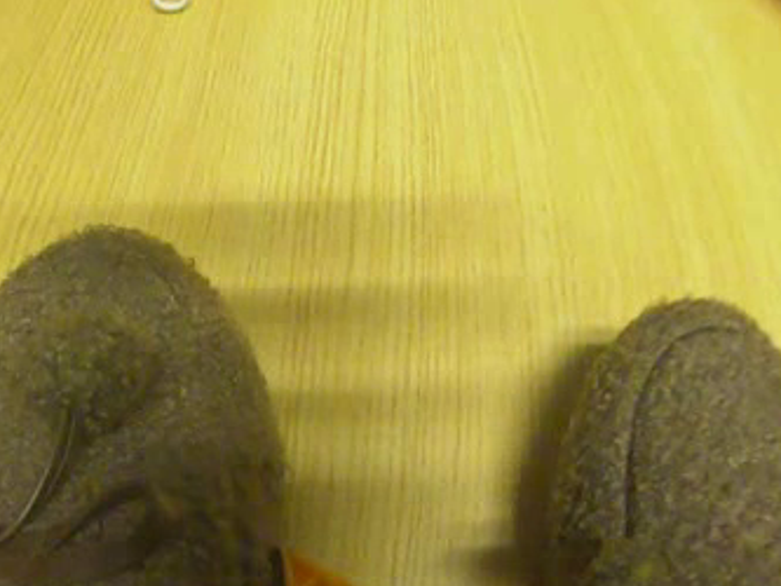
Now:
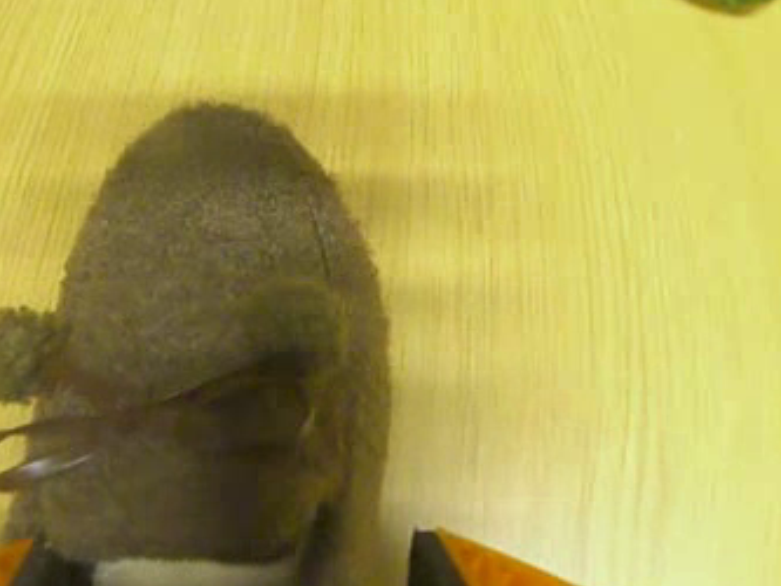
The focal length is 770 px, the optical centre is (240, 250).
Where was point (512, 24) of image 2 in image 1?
out of view
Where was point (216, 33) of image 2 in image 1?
[568, 193]
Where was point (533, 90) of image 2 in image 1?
out of view
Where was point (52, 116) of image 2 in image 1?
[423, 290]
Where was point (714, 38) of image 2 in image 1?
out of view
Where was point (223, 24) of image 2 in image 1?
[571, 182]
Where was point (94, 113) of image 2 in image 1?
[470, 287]
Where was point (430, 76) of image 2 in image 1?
[774, 233]
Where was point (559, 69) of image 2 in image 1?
out of view
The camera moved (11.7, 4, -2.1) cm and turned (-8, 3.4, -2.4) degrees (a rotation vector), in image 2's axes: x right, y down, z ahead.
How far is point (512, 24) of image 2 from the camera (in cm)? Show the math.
Match in image 1: out of view, so can't triangulate
Depth: about 27.7 cm
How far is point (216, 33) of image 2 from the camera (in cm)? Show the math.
Match in image 1: (568, 193)
Lens distortion: too large to triangulate
Depth: about 28.9 cm
